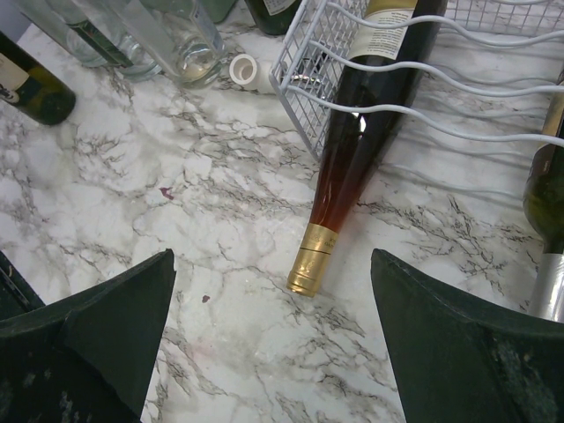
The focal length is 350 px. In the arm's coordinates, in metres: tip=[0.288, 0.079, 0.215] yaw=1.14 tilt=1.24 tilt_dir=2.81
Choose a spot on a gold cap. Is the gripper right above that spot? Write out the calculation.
Gold cap: pixel (315, 248)
Spot straight below the gripper: (341, 304)
Offset right in the picture ≈ -0.012 m
Offset up in the picture ≈ 0.043 m
Picture right, in the arm's axes = (cos(yaw), sin(yaw)) = (cos(1.14), sin(1.14)) = (0.418, 0.909)
Picture up, in the arm's axes = (-sin(yaw), cos(yaw)) = (-0.909, 0.418)
Move = offset right · picture right + offset up · picture up = -0.012 · (0.418, 0.909) + 0.043 · (-0.909, 0.418) = (-0.044, 0.007) m
New position = tip + move = (0.288, 0.079) + (-0.044, 0.007) = (0.244, 0.086) m
Length of the move = √((-0.044)² + 0.007²) = 0.045 m
Lined up (within 0.02 m)? 0.045 ≥ 0.02, so no
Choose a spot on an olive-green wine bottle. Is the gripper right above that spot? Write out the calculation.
Olive-green wine bottle: pixel (543, 202)
Spot straight below the gripper: (341, 304)
Offset right in the picture ≈ 0.163 m
Offset up in the picture ≈ 0.060 m
Picture right, in the arm's axes = (cos(yaw), sin(yaw)) = (cos(1.14), sin(1.14)) = (0.418, 0.909)
Picture up, in the arm's axes = (-sin(yaw), cos(yaw)) = (-0.909, 0.418)
Move = offset right · picture right + offset up · picture up = 0.163 · (0.418, 0.909) + 0.060 · (-0.909, 0.418) = (0.014, 0.173) m
New position = tip + move = (0.288, 0.079) + (0.014, 0.173) = (0.302, 0.252) m
Length of the move = √(0.014² + 0.173²) = 0.174 m
Lined up (within 0.02 m)? 0.174 ≥ 0.02, so no
